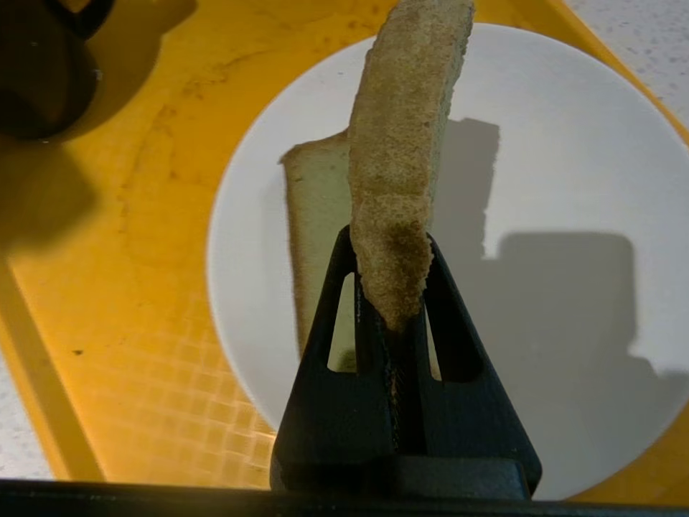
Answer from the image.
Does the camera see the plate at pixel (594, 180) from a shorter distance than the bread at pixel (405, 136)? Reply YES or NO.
NO

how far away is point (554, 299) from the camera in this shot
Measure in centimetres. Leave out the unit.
18.0

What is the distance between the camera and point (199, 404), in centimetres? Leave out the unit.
20.2

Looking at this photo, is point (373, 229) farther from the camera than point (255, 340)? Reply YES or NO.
NO

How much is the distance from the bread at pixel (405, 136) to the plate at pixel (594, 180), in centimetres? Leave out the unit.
13.9

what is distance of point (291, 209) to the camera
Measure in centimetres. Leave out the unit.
19.7

